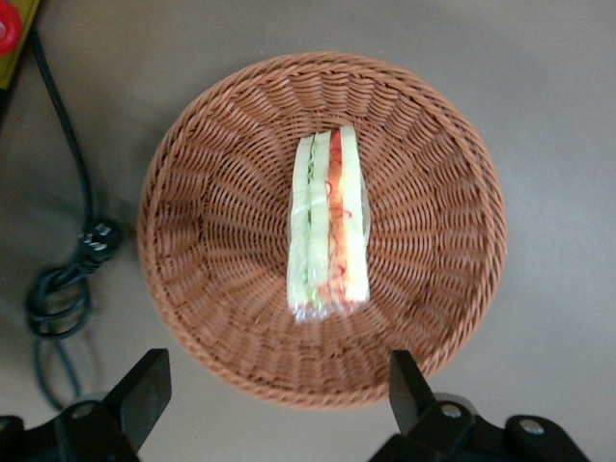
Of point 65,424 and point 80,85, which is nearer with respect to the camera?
point 65,424

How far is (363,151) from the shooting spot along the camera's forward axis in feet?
1.062

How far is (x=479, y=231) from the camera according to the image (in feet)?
0.973

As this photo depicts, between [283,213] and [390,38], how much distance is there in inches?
6.93

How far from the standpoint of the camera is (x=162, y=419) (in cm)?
40.1

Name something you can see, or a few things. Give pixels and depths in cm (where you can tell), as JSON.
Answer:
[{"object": "black cable", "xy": [68, 278]}, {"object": "sandwich", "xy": [328, 229], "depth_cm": 24.8}]

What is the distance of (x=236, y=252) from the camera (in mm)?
348

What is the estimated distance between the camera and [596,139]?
0.324 metres

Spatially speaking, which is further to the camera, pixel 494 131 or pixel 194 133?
pixel 494 131

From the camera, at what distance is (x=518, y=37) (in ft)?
1.025

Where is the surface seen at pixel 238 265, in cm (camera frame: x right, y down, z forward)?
(-6.5, 3.3, 35.0)

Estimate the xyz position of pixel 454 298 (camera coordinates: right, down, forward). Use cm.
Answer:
(12.4, 5.7, 31.5)

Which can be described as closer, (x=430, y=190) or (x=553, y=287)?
(x=430, y=190)

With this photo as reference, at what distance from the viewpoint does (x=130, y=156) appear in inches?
13.68

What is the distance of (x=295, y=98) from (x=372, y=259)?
0.155 m

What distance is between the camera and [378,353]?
33.8cm

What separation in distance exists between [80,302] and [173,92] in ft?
0.733

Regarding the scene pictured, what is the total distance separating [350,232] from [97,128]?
0.260 m
